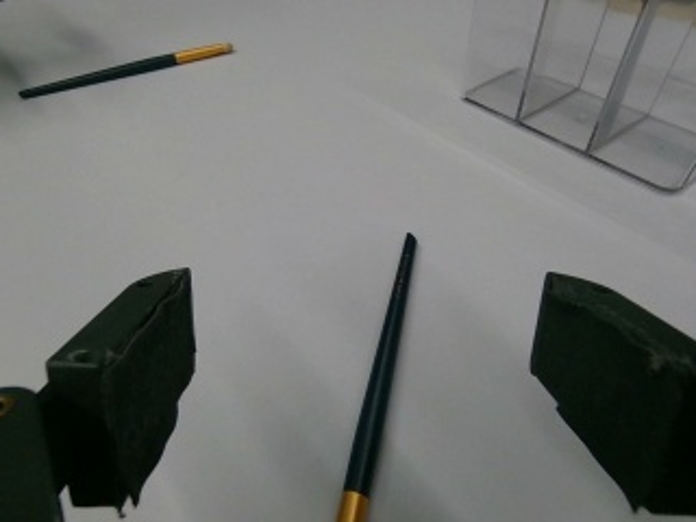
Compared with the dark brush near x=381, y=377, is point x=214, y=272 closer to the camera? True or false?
False.
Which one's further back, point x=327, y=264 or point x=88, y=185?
Point x=88, y=185.
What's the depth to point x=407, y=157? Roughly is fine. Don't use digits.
Two hundred forty-eight millimetres.
